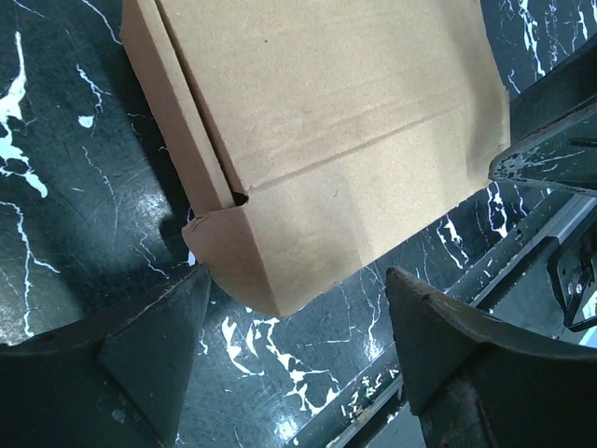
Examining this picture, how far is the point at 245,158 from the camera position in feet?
0.426

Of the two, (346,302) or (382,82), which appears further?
(346,302)

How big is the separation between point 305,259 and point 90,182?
0.099m

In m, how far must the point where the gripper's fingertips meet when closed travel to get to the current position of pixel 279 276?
0.013

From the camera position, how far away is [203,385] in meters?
0.182

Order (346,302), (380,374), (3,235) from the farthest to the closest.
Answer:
(380,374), (346,302), (3,235)

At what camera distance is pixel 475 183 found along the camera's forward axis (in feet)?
0.626

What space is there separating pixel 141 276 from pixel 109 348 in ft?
0.327

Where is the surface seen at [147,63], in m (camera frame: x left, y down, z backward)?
(0.057, -0.062, -0.136)

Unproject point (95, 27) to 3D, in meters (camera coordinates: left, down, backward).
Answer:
(0.088, -0.087, -0.156)

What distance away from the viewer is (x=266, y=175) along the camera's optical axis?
0.133 meters

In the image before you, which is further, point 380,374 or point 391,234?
point 380,374

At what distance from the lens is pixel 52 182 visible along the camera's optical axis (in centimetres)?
14.9

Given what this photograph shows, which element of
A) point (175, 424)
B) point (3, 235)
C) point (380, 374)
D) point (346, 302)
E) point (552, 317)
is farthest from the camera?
point (552, 317)

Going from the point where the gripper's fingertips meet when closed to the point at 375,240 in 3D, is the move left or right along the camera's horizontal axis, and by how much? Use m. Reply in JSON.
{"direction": "right", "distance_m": 0.035}

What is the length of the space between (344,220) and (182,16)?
0.312 feet

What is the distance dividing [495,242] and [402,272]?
213 millimetres

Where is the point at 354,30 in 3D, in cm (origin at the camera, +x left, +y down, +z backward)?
(-2.4, -8.6, -15.7)

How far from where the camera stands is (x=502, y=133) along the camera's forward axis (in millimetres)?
200

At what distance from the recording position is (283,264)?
13.7 cm

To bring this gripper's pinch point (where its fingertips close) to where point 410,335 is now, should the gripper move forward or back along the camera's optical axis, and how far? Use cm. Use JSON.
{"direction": "back", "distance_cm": 3.2}

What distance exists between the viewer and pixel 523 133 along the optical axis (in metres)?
0.227

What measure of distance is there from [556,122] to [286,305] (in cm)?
14.8

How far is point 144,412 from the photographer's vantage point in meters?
0.090

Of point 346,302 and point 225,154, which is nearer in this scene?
point 225,154

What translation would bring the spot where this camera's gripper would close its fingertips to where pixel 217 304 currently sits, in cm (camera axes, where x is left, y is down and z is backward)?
(4.0, 2.0, -3.6)
